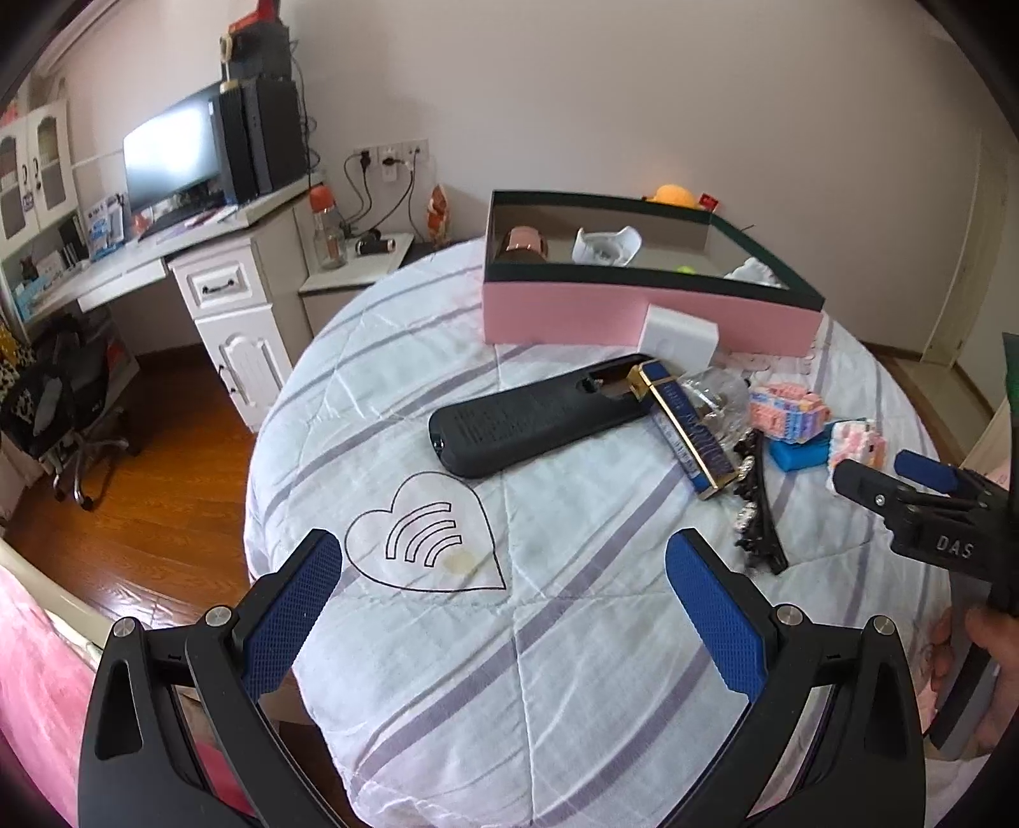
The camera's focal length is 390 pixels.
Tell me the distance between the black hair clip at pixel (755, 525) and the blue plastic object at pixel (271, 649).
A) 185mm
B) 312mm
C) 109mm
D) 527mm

A) 185mm

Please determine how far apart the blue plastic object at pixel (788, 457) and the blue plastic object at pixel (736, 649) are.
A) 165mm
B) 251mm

A) 165mm

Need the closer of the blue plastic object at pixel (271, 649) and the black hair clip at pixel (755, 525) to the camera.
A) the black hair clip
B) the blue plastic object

B) the blue plastic object

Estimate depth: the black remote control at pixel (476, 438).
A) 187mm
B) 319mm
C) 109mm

A) 187mm

